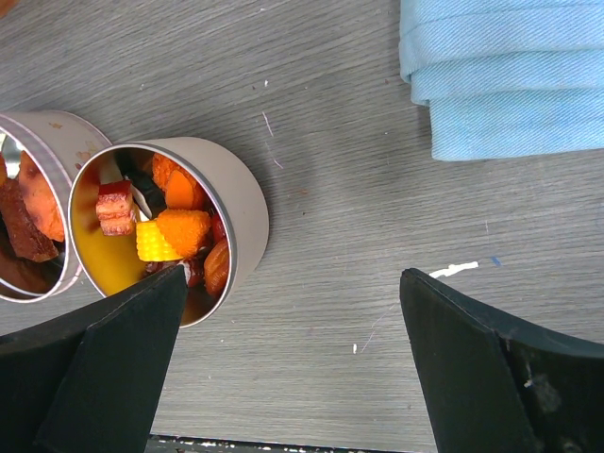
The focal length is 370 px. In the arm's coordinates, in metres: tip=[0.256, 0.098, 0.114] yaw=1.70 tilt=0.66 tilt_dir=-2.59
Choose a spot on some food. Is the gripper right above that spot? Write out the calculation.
Food: pixel (114, 203)
Where the gripper would land: (342, 216)
Offset right in the image ≈ -0.136 m
Offset up in the image ≈ 0.011 m
Image right, in the arm's axes = (cos(yaw), sin(yaw)) = (cos(1.70), sin(1.70)) = (-0.129, 0.992)
Image up, in the arm's axes = (-sin(yaw), cos(yaw)) = (-0.992, -0.129)
Move = offset right · image right + offset up · image up = -0.136 · (-0.129, 0.992) + 0.011 · (-0.992, -0.129) = (0.007, -0.136) m
Goal = tip + move = (0.256, 0.098) + (0.007, -0.136) = (0.263, -0.038) m
Distance to move = √(0.007² + (-0.136)²) = 0.136 m
Lined up (within 0.02 m)? 0.136 ≥ 0.02, so no
